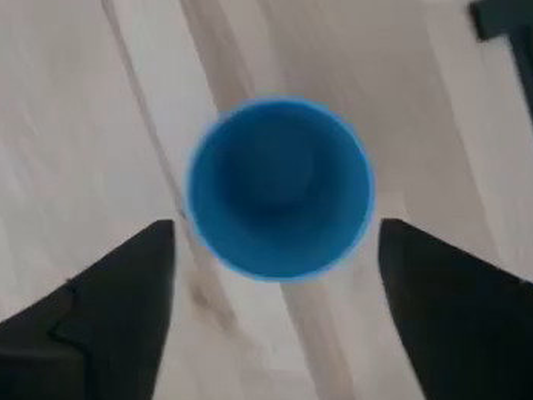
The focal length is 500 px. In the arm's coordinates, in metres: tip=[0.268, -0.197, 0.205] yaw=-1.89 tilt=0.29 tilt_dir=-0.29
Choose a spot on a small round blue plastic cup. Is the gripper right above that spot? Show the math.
Small round blue plastic cup: pixel (280, 194)
Spot straight below the gripper: (255, 168)
Error right in the image: about 0.015 m
Error up in the image: about -0.018 m
Image right, in the arm's axes = (cos(yaw), sin(yaw)) = (cos(-1.89), sin(-1.89)) = (-0.314, -0.949)
Image up, in the arm's axes = (-sin(yaw), cos(yaw)) = (0.949, -0.314)
Move = error right * image right + error up * image up = 0.015 * (-0.314, -0.949) + (-0.018) * (0.949, -0.314) = (-0.022, -0.009) m
New position = tip + move = (0.268, -0.197) + (-0.022, -0.009) = (0.246, -0.206) m
Length of the move = sqrt((-0.022)^2 + (-0.009)^2) = 0.024 m
Lined up (within 0.02 m)? 0.024 >= 0.02, so no
